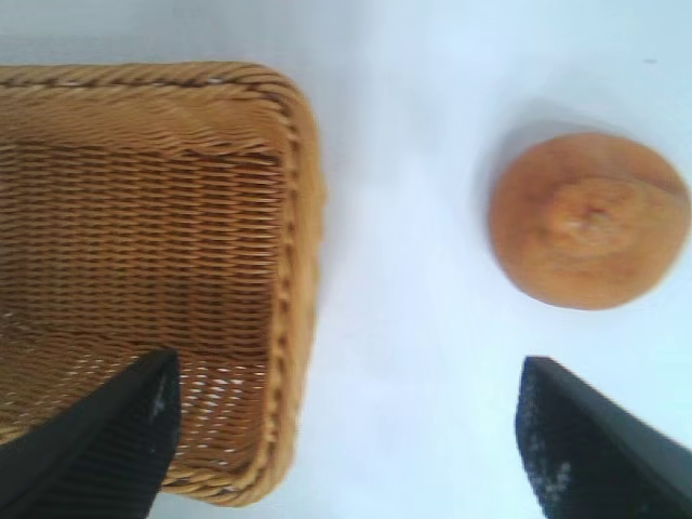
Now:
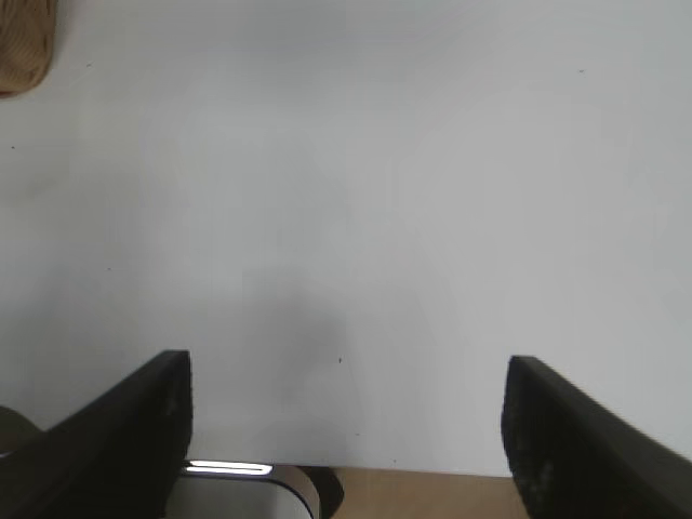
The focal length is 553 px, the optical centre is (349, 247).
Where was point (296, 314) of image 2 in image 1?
out of view
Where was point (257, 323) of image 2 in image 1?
out of view
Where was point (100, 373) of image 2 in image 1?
out of view
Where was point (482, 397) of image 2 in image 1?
out of view
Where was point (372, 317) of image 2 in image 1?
out of view
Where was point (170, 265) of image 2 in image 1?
out of view
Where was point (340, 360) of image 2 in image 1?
out of view
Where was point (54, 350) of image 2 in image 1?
out of view
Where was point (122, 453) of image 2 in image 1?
on the gripper
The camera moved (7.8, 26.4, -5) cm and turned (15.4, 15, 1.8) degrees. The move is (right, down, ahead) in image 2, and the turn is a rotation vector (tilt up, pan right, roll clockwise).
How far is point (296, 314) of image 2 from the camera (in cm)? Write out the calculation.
Match in image 1: out of view, so can't triangulate
Depth by eye ≈ 31.1 cm
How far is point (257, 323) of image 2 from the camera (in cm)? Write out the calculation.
Match in image 1: out of view, so can't triangulate
Depth by eye ≈ 31.0 cm
